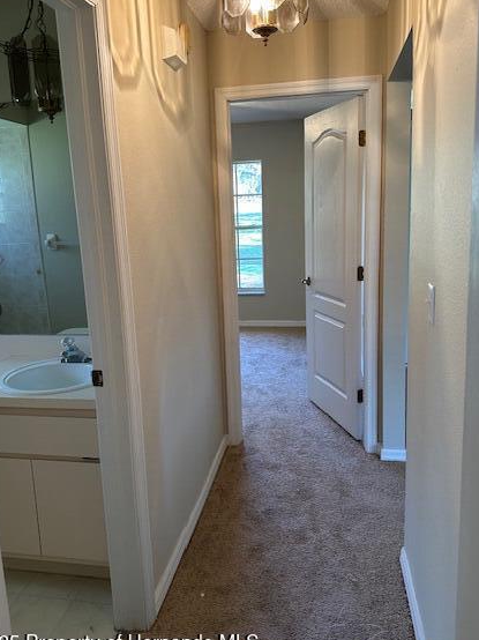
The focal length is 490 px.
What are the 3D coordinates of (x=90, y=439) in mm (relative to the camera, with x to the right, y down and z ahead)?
(-558, 446, 1822)

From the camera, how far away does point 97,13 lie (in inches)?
54.0

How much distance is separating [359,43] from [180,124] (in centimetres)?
111

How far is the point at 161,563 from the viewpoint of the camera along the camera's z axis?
193 cm

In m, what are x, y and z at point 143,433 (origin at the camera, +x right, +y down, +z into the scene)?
(-0.34, 0.41, 1.74)

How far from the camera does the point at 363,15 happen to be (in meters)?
2.47

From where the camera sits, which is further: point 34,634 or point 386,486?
point 386,486

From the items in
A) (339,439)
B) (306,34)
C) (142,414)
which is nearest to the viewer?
(142,414)

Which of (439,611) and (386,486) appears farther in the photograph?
(386,486)

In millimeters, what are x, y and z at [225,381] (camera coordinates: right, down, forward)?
(-88, 387, 3061)

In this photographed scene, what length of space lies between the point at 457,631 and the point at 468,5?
3.92 feet

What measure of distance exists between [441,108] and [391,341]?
1.70 metres

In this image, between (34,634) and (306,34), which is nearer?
(34,634)

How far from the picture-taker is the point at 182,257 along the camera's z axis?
7.33ft

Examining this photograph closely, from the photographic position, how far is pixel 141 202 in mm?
1726

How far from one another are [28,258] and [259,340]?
355 centimetres

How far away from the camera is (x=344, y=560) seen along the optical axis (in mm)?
2113

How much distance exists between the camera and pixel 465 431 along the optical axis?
28.4 inches

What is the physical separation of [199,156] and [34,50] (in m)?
0.88

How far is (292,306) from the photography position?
20.0 feet

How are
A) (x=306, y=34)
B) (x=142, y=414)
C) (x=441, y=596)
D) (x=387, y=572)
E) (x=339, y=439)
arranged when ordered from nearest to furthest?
(x=441, y=596)
(x=142, y=414)
(x=387, y=572)
(x=306, y=34)
(x=339, y=439)

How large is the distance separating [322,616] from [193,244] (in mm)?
1665

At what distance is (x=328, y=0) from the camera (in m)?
2.27
